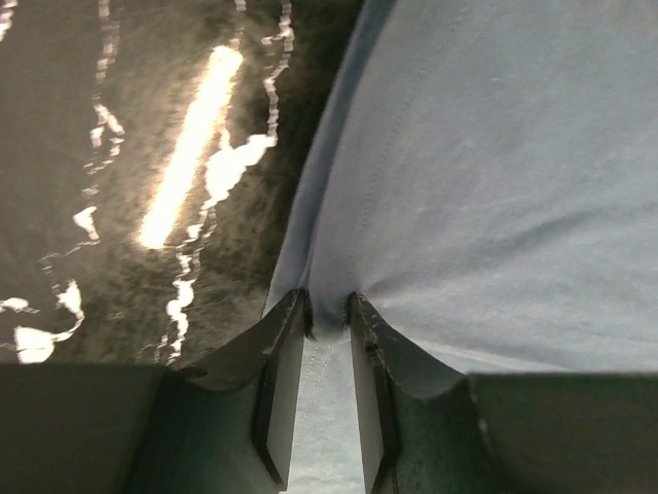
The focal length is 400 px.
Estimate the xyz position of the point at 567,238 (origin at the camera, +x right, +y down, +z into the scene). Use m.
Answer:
(0.086, -0.005, 0.145)

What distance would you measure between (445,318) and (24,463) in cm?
14.5

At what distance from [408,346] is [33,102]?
12.5cm

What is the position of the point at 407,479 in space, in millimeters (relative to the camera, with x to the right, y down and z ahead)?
(12, 36, 63)

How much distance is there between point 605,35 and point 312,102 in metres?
0.09

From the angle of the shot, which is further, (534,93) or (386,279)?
(386,279)

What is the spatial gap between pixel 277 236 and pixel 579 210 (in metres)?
0.11

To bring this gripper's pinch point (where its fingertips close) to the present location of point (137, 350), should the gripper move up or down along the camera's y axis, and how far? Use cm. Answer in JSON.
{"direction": "down", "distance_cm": 2.1}

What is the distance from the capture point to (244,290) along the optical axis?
150 millimetres

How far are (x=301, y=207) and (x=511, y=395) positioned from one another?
0.11m

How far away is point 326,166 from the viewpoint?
128mm

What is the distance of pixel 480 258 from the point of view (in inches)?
5.69

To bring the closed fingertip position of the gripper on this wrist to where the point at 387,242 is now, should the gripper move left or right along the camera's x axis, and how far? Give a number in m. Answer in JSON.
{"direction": "right", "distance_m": 0.022}

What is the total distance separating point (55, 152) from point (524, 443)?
0.468ft

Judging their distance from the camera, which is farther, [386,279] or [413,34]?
[386,279]

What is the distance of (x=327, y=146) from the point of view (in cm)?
12.5

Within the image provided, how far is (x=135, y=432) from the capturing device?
0.03m

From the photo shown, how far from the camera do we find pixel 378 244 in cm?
14.1

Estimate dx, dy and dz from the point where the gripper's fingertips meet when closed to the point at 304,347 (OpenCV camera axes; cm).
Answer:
(-0.8, 1.9, 1.2)

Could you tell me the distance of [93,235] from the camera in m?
0.14

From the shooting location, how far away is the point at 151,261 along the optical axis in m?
0.14

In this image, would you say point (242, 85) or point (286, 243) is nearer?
point (242, 85)

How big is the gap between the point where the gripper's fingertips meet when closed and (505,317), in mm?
73

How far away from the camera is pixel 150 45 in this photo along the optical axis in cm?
11.0

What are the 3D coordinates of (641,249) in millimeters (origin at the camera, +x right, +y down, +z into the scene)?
(118, 0, 151)
